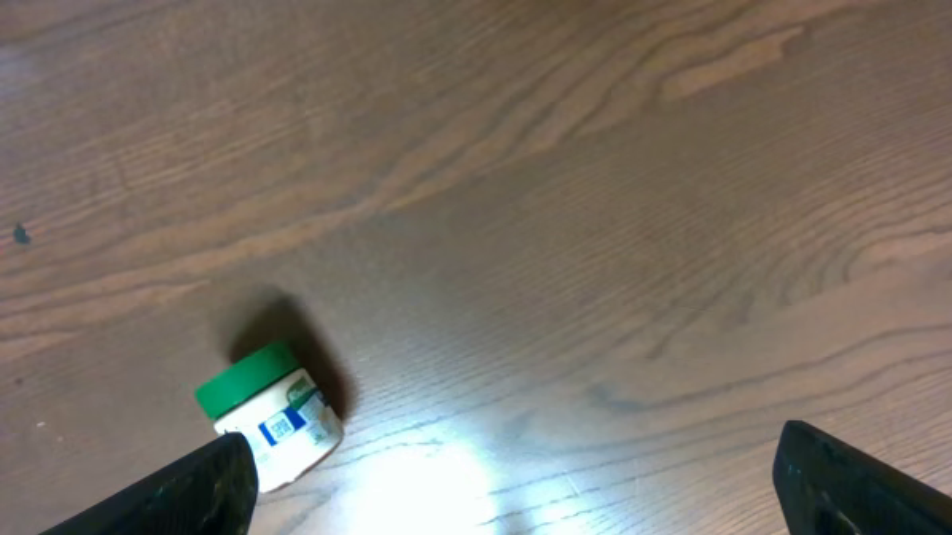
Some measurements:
Input: Of the right or left border of the picture, which does the jar sit nearer to?
Output: left
Input: Would an arrow drawn from the gripper pointing away from the green lid aim to the left or right?
Output: right
